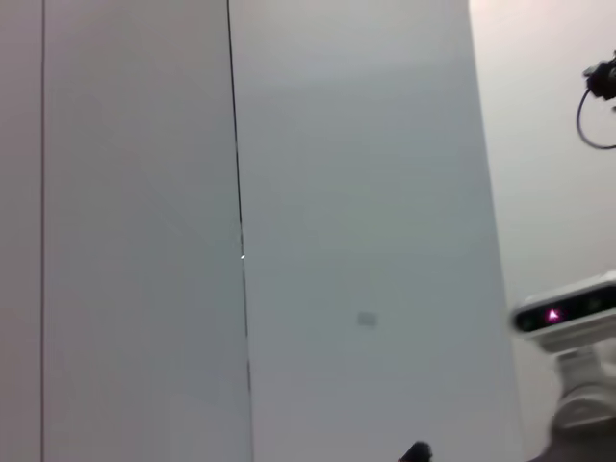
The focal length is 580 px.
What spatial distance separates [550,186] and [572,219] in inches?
5.44

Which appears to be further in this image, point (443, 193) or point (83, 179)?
point (443, 193)

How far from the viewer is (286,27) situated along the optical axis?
103.7cm

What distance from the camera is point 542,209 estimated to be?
6.745ft

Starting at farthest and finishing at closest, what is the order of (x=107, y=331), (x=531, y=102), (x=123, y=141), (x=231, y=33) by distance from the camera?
(x=531, y=102), (x=231, y=33), (x=123, y=141), (x=107, y=331)

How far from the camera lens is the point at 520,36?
7.140 feet

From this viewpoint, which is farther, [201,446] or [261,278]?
[261,278]

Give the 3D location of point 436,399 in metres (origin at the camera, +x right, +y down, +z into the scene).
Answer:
(0.196, 0.241, 0.857)

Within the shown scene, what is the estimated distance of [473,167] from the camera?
90.4 cm

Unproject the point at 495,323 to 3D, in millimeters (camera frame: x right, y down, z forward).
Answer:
(280, 130, 855)

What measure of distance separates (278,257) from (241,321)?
0.397 feet

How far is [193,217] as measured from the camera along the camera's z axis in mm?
914

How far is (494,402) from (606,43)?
1.744 metres

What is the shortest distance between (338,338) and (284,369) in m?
0.100

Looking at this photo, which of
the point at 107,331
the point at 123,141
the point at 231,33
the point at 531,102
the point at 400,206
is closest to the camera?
the point at 107,331

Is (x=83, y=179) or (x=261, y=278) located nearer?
(x=83, y=179)

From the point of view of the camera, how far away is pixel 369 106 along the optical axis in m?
0.967

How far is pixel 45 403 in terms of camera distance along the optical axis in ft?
1.992

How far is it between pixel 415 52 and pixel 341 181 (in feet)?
0.800

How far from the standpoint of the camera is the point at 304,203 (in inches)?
38.04

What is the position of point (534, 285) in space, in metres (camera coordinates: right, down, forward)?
(0.796, 0.176, 2.019)

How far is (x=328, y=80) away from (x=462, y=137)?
24.5cm

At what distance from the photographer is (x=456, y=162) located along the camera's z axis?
91.2 cm
